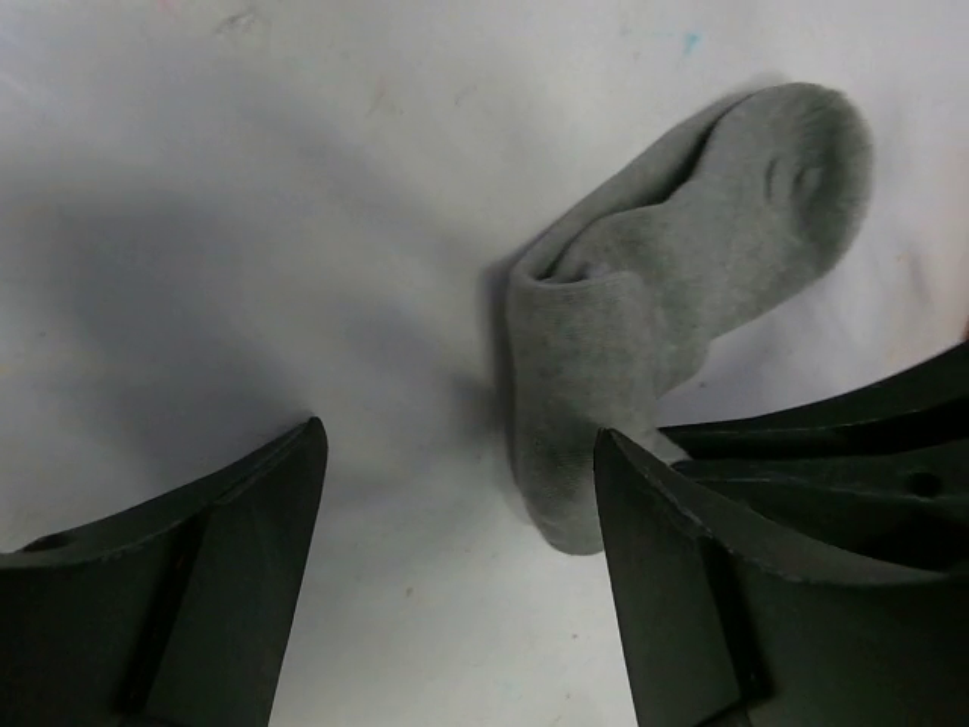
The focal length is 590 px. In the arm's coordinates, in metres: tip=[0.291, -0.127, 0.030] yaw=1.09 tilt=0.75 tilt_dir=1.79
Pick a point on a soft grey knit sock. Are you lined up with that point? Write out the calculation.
Soft grey knit sock: at (742, 205)
Going straight down, the gripper lands at: (415, 403)
Gap right in the picture ~ 0.121 m
Gap up in the picture ~ 0.046 m
Picture right, in the arm's axes = (cos(yaw), sin(yaw)) = (cos(1.09), sin(1.09)) = (0.462, 0.887)
Picture up, in the arm's axes = (-sin(yaw), cos(yaw)) = (-0.887, 0.462)
Move = gap right * picture right + gap up * picture up = 0.121 * (0.462, 0.887) + 0.046 * (-0.887, 0.462) = (0.015, 0.129) m
Goal = tip + move = (0.291, -0.127) + (0.015, 0.129) = (0.306, 0.002) m
Distance to move = sqrt(0.015**2 + 0.129**2) = 0.130 m
Lined up (within 0.02 m)? 0.130 >= 0.02, so no
